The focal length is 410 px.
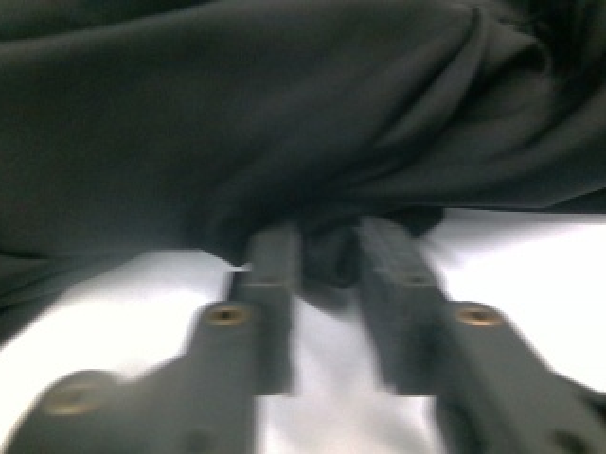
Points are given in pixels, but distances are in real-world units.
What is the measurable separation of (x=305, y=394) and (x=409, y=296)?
39 mm

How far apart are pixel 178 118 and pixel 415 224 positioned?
63 millimetres

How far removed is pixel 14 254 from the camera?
0.321 ft

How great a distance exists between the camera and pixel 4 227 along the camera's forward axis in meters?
0.09

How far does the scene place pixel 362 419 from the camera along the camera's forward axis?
9.7cm

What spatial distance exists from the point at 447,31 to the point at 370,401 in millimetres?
83

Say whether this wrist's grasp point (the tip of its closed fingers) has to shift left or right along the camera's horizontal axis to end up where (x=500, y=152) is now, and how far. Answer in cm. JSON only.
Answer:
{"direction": "right", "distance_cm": 4.0}

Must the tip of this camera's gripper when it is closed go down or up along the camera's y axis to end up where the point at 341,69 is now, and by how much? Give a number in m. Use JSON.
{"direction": "up", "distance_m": 0.039}

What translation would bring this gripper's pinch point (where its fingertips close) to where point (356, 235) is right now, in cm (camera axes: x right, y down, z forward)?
(0.7, -0.4, -1.8)

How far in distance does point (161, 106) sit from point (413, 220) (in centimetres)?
6.6

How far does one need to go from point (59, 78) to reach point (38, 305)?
72 millimetres

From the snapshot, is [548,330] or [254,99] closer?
[254,99]

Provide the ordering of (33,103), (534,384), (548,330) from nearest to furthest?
(534,384) → (33,103) → (548,330)

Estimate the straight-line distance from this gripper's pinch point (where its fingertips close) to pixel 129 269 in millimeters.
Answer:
63

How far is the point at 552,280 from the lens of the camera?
0.12 metres

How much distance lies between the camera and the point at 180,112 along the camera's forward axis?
0.283 feet

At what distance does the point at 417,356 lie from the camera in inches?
2.90

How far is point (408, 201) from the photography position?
9.8 centimetres

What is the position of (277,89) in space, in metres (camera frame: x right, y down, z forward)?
(-0.005, -0.029, 0.085)

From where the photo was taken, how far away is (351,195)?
0.319 ft

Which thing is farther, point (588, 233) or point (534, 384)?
point (588, 233)

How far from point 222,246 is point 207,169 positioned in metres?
0.02

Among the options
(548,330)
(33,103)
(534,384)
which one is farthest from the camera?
(548,330)

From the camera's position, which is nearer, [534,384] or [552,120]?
[534,384]

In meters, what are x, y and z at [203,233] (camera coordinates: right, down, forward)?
(-0.024, 0.002, 0.100)

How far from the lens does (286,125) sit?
88 mm

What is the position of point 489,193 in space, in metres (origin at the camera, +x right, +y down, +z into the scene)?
(0.043, -0.008, 0.097)
